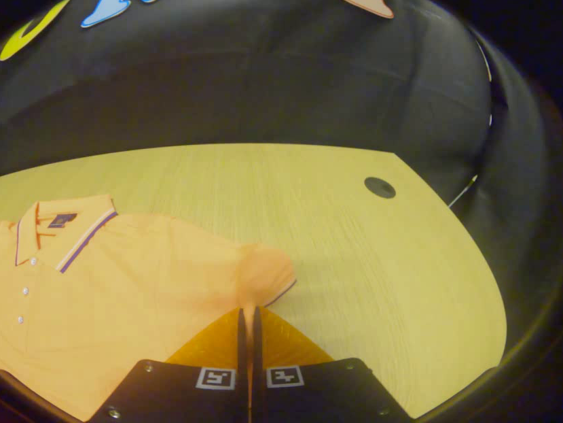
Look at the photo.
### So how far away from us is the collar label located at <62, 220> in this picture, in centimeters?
about 16.3cm

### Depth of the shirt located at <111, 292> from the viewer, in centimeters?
about 13.2cm

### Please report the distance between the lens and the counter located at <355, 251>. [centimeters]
about 20.8cm

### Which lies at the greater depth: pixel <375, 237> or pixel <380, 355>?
pixel <375, 237>

